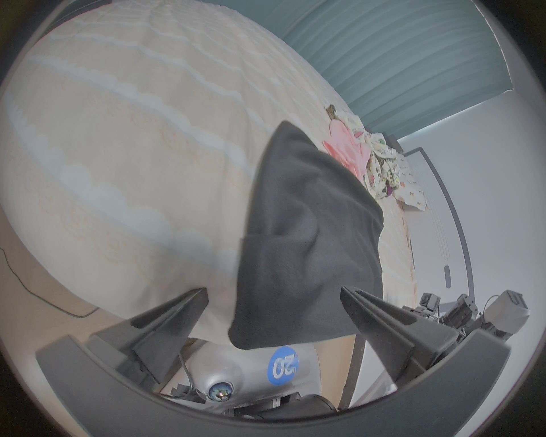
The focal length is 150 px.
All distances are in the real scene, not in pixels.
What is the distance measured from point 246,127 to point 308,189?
0.297 feet

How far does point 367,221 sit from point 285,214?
7.29 inches

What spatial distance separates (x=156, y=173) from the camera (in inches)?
3.01

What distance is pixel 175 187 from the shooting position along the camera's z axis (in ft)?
0.271

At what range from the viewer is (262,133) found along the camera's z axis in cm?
14.9

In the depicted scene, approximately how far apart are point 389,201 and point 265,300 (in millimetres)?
863

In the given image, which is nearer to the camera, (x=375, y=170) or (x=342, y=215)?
(x=342, y=215)

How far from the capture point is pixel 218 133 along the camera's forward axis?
0.112 m

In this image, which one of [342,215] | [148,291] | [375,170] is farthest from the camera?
[375,170]

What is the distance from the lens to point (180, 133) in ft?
0.296

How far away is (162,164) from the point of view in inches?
3.12

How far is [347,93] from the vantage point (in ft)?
3.580

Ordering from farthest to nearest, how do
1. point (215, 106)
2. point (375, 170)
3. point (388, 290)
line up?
point (375, 170) → point (388, 290) → point (215, 106)

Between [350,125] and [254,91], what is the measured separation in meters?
0.366

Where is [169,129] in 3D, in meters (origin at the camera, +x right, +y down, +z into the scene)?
(-0.077, -0.066, 0.085)

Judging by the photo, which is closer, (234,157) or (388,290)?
(234,157)

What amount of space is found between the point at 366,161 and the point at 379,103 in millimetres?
1578

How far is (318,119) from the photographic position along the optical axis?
28.5cm

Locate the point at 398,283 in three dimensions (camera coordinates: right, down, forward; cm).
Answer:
(47.6, 24.5, 42.1)

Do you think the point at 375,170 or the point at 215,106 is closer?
the point at 215,106

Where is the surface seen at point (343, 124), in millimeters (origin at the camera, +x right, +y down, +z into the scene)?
(191, -255, 333)

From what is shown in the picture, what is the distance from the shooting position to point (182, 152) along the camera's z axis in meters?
0.090

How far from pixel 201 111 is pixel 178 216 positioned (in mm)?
98
